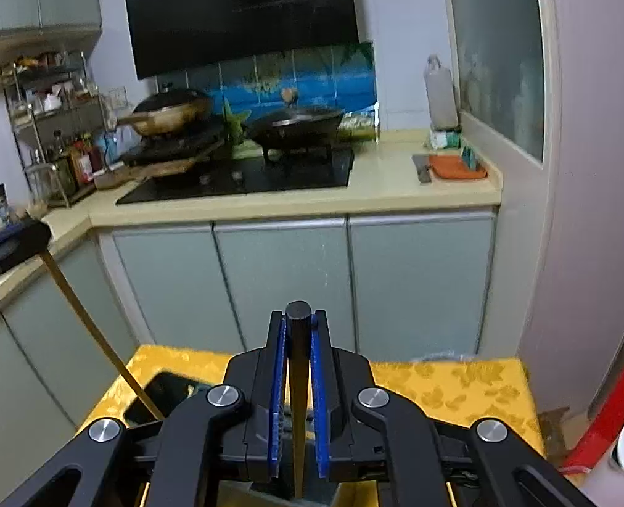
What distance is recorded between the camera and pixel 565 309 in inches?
26.34

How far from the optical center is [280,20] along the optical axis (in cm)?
109.4

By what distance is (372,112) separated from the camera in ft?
4.37

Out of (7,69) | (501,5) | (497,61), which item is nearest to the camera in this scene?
(501,5)

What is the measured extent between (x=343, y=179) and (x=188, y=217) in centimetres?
44.1

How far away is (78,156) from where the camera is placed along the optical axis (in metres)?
1.26

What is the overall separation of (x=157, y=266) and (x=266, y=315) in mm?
369

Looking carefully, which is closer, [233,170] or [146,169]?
[146,169]

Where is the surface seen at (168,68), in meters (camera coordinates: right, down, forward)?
(-0.527, -0.680, 1.210)

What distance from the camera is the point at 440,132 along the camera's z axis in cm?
121.2

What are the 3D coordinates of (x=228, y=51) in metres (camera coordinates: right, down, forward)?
(-0.288, -0.700, 1.165)

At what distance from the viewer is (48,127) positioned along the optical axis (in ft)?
3.78

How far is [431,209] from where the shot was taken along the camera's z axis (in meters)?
0.90

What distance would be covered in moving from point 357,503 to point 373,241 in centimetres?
68.4

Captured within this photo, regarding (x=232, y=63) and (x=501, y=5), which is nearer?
(x=501, y=5)

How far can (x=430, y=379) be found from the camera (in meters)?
0.52

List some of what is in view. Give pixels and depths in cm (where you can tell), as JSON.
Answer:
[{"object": "dark chopstick", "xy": [298, 419]}, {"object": "L-shaped counter", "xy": [393, 189], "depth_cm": 93.0}]

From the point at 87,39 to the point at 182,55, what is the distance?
1.851 feet
